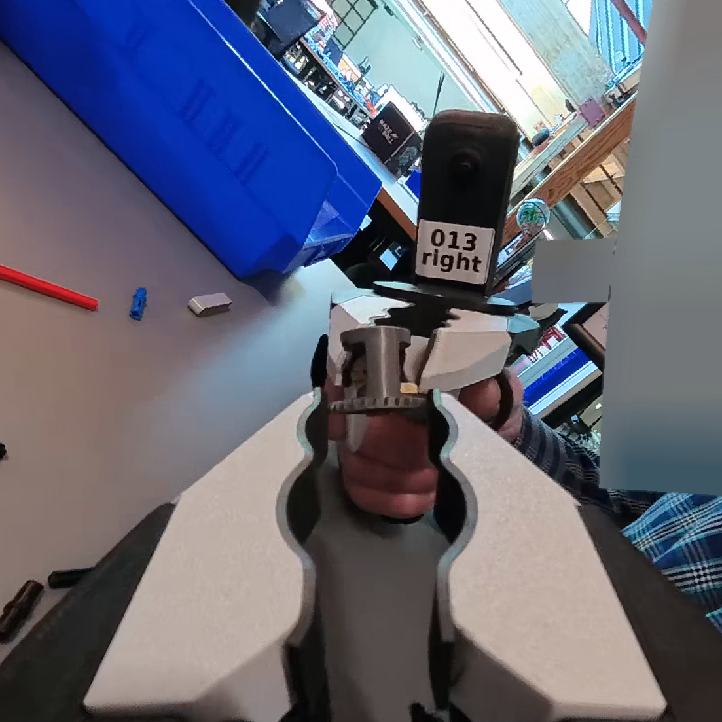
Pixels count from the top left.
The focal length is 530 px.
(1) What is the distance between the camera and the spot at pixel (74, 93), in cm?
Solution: The depth is 37.7cm.
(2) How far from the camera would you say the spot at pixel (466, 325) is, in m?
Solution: Roughly 0.195m.
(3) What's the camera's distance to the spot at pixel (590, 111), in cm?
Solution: About 526.6cm.
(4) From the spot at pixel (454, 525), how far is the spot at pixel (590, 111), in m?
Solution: The distance is about 6.004m.
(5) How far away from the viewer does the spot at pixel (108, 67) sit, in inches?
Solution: Roughly 14.4in from the viewpoint.
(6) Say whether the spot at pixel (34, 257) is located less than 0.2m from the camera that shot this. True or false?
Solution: False.
